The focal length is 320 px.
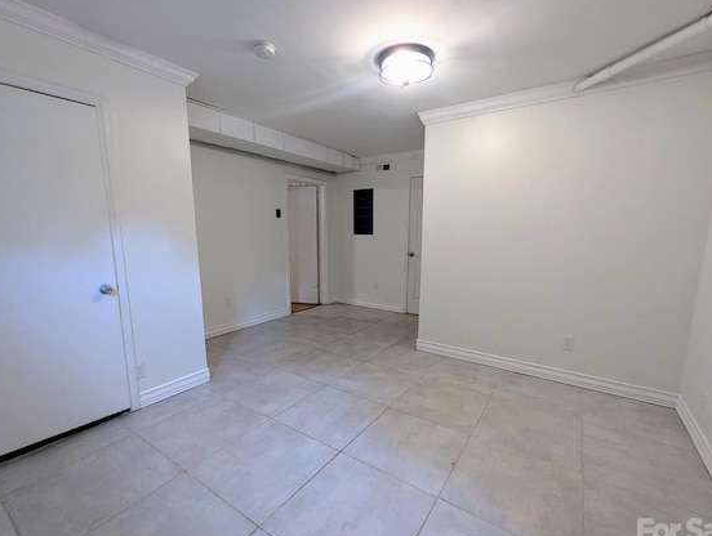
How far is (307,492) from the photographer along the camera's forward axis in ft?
5.02

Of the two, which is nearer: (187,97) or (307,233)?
(187,97)

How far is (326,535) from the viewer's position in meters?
1.31

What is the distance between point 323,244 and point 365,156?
5.11 ft

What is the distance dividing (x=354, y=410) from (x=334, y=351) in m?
1.17

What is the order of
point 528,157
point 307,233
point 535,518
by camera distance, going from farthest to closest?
point 307,233, point 528,157, point 535,518

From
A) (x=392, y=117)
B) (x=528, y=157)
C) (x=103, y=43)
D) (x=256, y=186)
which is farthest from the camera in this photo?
(x=256, y=186)

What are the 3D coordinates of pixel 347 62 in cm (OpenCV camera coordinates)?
(-6, -139, 225)

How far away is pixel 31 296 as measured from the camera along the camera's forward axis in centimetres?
179

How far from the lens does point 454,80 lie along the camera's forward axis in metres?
2.50

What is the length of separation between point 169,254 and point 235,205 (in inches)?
72.2

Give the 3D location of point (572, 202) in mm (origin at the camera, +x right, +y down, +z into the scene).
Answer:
(1717, -508, 2564)

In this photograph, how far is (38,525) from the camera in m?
1.36

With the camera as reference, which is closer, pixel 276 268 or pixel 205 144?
pixel 205 144

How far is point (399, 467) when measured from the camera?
5.59 ft

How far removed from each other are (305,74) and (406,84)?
2.46 ft

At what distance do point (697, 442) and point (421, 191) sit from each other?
12.3ft

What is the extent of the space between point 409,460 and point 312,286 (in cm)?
410

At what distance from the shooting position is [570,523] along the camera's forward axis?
1.36 m

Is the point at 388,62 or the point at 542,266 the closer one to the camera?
the point at 388,62

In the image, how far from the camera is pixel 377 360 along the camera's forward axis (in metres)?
3.15

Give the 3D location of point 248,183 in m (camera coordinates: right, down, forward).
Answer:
(-1.39, -1.08, 4.21)

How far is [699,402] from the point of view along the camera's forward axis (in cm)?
192
